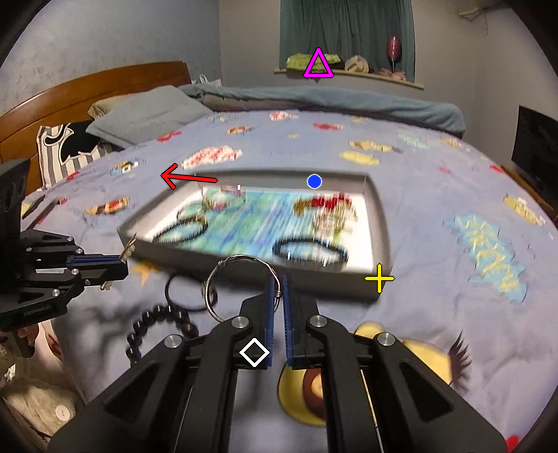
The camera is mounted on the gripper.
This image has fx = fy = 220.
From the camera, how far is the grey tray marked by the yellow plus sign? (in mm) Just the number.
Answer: 140
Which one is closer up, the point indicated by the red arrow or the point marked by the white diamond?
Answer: point marked by the white diamond
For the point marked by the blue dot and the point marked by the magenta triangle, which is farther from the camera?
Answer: point marked by the magenta triangle
